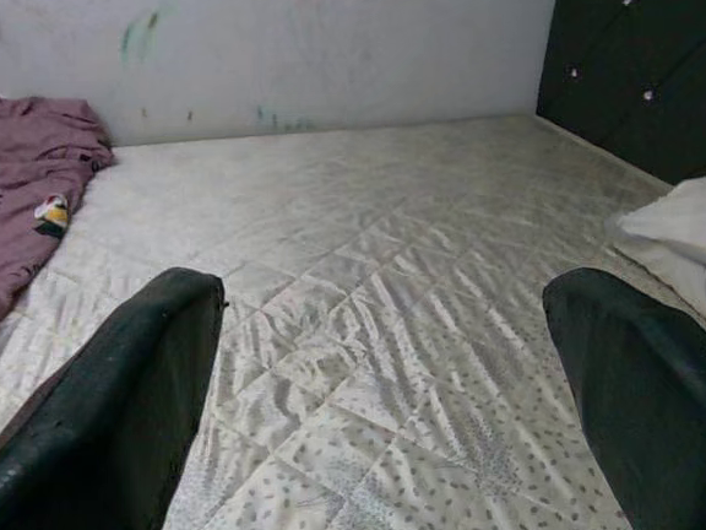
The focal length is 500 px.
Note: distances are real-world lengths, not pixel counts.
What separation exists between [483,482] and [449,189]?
69.7cm

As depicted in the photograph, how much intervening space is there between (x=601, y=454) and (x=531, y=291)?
72.2 cm

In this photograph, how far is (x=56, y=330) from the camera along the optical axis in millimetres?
699

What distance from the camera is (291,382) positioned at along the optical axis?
0.615 m

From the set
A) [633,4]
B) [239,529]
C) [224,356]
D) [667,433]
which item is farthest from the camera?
[633,4]

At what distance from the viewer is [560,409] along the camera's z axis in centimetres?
57.9

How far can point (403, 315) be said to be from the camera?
2.360 feet

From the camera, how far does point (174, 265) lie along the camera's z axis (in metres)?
0.834

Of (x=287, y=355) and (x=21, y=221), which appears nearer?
(x=287, y=355)

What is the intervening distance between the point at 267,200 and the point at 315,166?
0.674 feet

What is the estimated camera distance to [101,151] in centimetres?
116.7

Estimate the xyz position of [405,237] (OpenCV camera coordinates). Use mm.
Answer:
(94, -49, 907)

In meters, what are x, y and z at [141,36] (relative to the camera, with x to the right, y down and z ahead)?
(-0.520, -0.562, 1.217)

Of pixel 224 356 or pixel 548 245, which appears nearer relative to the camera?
pixel 224 356

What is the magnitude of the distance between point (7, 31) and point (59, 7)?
5.17 inches

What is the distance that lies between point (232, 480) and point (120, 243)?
0.551m

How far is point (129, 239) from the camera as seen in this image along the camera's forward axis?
0.908m

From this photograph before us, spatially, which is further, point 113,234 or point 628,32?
point 628,32

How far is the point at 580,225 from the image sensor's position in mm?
950

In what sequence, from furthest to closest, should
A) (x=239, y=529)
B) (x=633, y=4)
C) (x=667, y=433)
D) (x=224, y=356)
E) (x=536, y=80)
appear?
(x=536, y=80) > (x=633, y=4) > (x=224, y=356) > (x=239, y=529) > (x=667, y=433)

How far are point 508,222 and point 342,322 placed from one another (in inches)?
16.87

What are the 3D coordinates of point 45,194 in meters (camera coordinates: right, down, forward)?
(-0.611, -0.140, 0.990)

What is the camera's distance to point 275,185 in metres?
1.102
